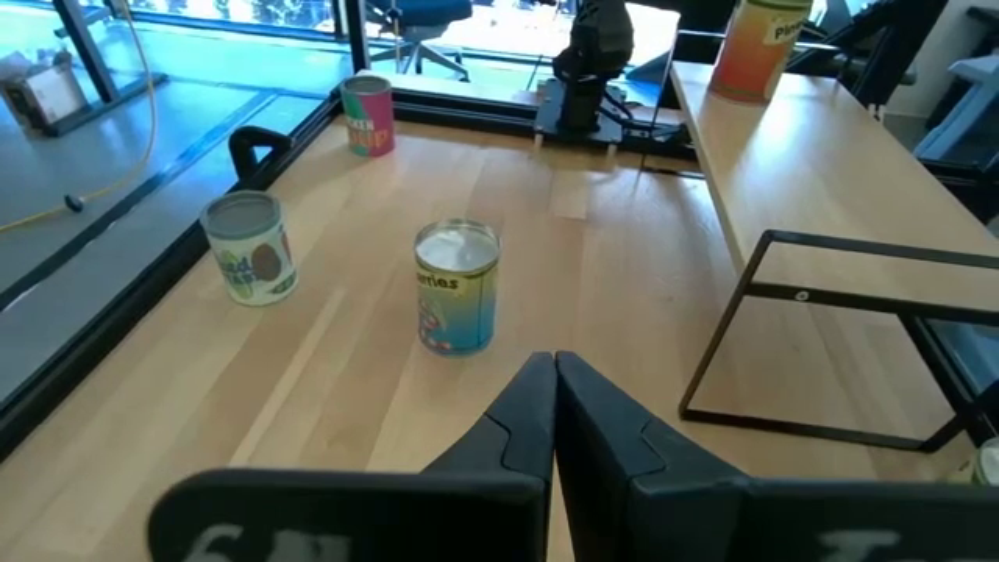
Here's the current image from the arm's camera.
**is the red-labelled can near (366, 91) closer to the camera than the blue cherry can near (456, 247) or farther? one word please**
farther

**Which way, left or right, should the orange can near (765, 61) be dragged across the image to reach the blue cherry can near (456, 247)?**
left

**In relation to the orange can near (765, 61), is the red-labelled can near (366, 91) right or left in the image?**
left

